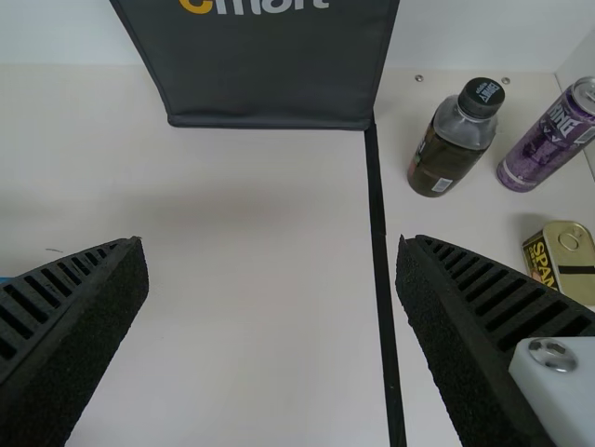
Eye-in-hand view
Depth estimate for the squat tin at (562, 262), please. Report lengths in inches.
16.2 in.
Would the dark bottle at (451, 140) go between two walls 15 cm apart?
Yep.
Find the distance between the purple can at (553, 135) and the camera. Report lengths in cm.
40.7 cm.
